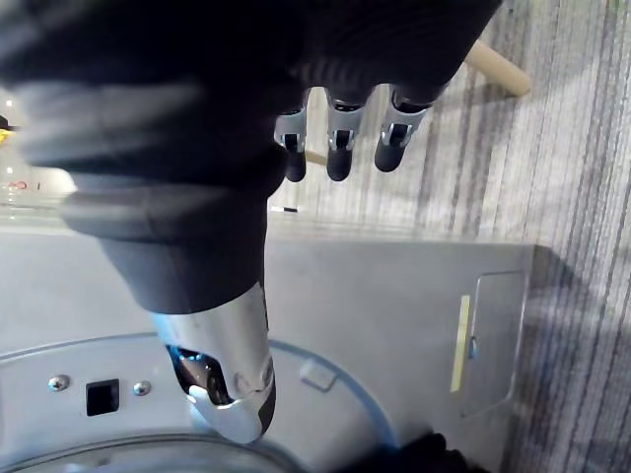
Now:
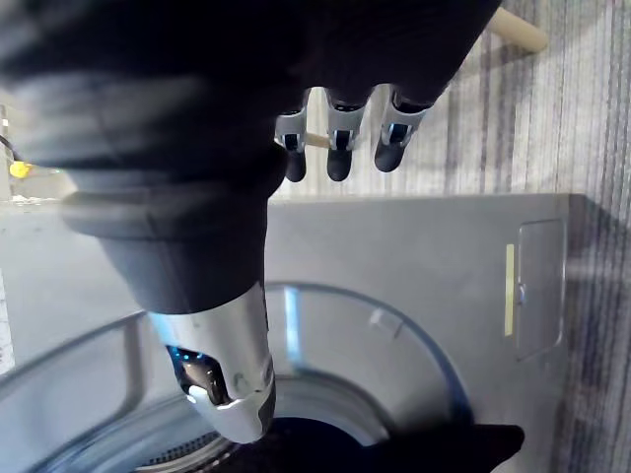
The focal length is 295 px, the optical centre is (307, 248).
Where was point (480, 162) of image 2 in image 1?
[452, 198]
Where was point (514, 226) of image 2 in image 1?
[472, 276]
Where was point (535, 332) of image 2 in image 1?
[484, 387]
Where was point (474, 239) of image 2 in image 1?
[427, 288]
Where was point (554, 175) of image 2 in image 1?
[522, 224]
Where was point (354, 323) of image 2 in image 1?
[277, 377]
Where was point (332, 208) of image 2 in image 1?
hidden
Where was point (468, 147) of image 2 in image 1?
[443, 181]
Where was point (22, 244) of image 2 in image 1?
out of view
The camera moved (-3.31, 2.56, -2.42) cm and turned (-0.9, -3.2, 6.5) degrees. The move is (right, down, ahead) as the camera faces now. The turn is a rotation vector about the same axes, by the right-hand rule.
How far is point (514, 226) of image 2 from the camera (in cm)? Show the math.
Same point in image 1: (472, 276)
Lens distortion: small
Without the rotation = (472, 276) rotated by (0.9, 3.2, -6.5) degrees = (496, 252)
Disparity in y = 252 - 226 = 26 px
Pixels from centre = 252 - 248 = 4 px
Depth = (focal length · move down - pixels from centre · move ahead) / disparity = (295 · 2.56 - 4 · (-2.42)) / 26 = (755.2 - (-9.68)) / 26 = 764.88 / 26 = 29.4 cm
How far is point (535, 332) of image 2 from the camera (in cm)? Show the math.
Same point in image 1: (484, 387)
Lens distortion: small
Without the rotation = (484, 387) rotated by (0.9, 3.2, -6.5) degrees = (521, 364)
Disparity in y = 364 - 332 = 32 px
Pixels from centre = 364 - 248 = 116 px
Depth = (focal length · move down - pixels from centre · move ahead) / disparity = (295 · 2.56 - 116 · (-2.42)) / 32 = (755.2 - (-280.72)) / 32 = 1035.92 / 32 = 32.4 cm
